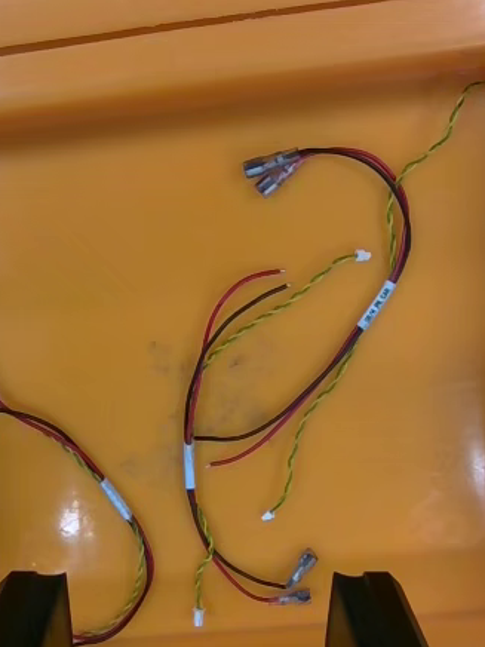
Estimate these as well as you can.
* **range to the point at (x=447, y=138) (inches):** 9.3
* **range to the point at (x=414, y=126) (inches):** 9.2
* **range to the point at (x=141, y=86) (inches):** 6.5
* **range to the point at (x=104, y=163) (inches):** 9.1
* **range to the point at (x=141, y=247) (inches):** 9.6
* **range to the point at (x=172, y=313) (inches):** 10.0
